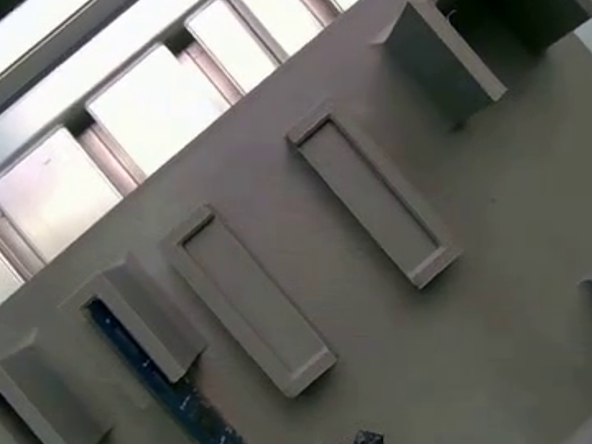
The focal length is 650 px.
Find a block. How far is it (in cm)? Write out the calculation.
Position in the image: (341, 153)
Edge pixels: (308, 115), (443, 270)
Apparent size = √((443 - 308)² + (270 - 115)²) = 206 px
Actual size ≈ 5.8 cm
Distance from the camera = focal length · actual size / apparent size = 650 · 5.8 / 206 = 18.3 cm
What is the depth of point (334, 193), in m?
0.193
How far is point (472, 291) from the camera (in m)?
0.194
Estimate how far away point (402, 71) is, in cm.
19.4
